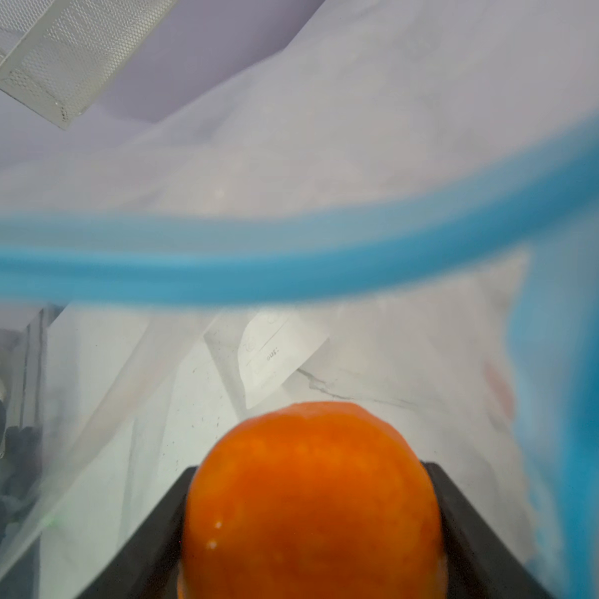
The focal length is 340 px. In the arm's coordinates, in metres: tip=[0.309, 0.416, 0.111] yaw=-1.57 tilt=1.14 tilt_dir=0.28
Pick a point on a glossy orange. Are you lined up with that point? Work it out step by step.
Glossy orange: pixel (312, 514)
Going straight down, the gripper lands at: (305, 481)
Error right in the image ~ 0.018 m
Error up in the image ~ -0.009 m
Image right, in the arm's axes = (cos(yaw), sin(yaw)) = (cos(-1.57), sin(-1.57)) = (0.001, -1.000)
Image up, in the arm's axes = (-sin(yaw), cos(yaw)) = (1.000, 0.001)
Move = error right * image right + error up * image up = 0.018 * (0.001, -1.000) + (-0.009) * (1.000, 0.001) = (-0.009, -0.018) m
New position = tip + move = (0.309, 0.416) + (-0.009, -0.018) = (0.300, 0.398) m
Distance to move = sqrt((-0.009)**2 + (-0.018)**2) = 0.02012 m
Lined up (within 0.02 m)? 0.02012 >= 0.02, so no
